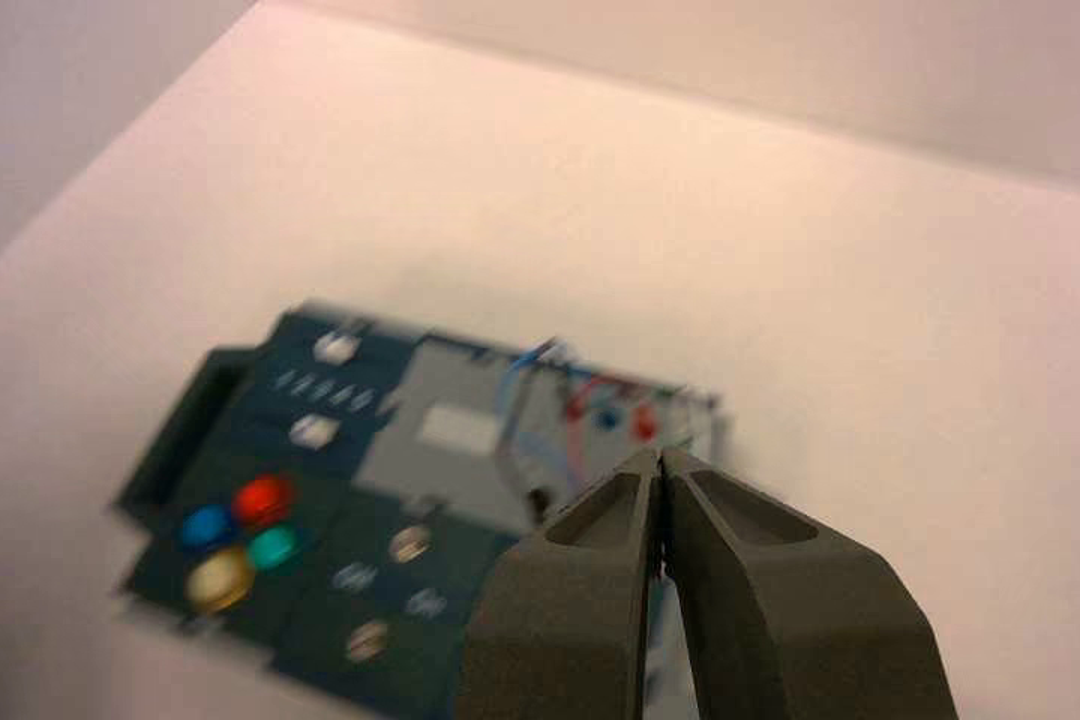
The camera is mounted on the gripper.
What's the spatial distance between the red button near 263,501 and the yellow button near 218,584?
1.9 inches
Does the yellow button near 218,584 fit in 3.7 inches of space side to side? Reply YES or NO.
YES
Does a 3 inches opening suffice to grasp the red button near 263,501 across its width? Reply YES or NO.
YES
